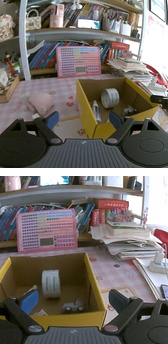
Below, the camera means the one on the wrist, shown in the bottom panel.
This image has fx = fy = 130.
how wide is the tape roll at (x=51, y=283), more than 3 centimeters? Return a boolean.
true
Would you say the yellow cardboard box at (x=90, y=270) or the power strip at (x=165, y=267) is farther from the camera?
That's the power strip.
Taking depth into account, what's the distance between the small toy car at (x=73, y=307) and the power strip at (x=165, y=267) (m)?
I get 0.410 meters.
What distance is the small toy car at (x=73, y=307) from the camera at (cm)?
Maybe 29.2 centimeters.
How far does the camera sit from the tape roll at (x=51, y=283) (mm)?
That's 329 millimeters.
